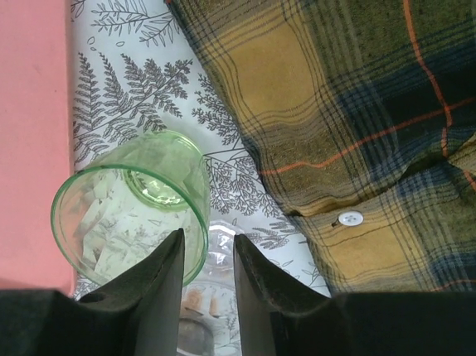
the depth move for the plaid cloth at pixel <349, 94> to reach the salmon-pink plastic tray at pixel <8, 163>, relative to the camera, is farther
Toward the salmon-pink plastic tray at pixel <8, 163>, the plaid cloth at pixel <349, 94> must move in the image in this vertical direction: down.
Relative to the plaid cloth at pixel <349, 94>, the gripper is on the left.
Keeping the gripper fixed, to line up with it the green tumbler at pixel <143, 190> would have to be pushed in this view to the right.
